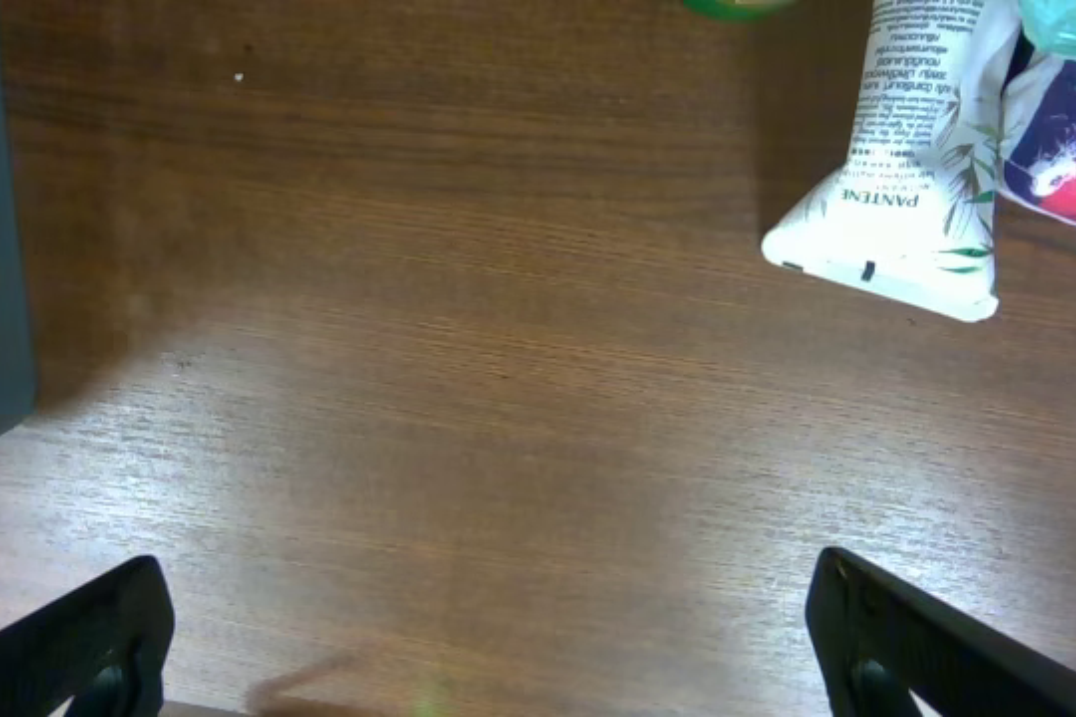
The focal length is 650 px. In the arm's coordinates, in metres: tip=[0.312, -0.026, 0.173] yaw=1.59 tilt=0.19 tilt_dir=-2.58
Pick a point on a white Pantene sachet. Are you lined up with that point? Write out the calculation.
White Pantene sachet: pixel (887, 230)
Going straight down, the gripper lands at: (535, 313)
Gap right in the image ≈ 0.112 m
Gap up in the image ≈ 0.041 m
Image right, in the arm's axes = (cos(yaw), sin(yaw)) = (cos(1.59), sin(1.59)) = (-0.019, 1.000)
Image up, in the arm's axes = (-sin(yaw), cos(yaw)) = (-1.000, -0.019)
Move = gap right · image right + gap up · image up = 0.112 · (-0.019, 1.000) + 0.041 · (-1.000, -0.019) = (-0.043, 0.111) m
Goal = tip + move = (0.312, -0.026) + (-0.043, 0.111) = (0.269, 0.085) m
Length of the move = √((-0.043)² + 0.111²) = 0.119 m
Lined up (within 0.02 m)? 0.119 ≥ 0.02, so no
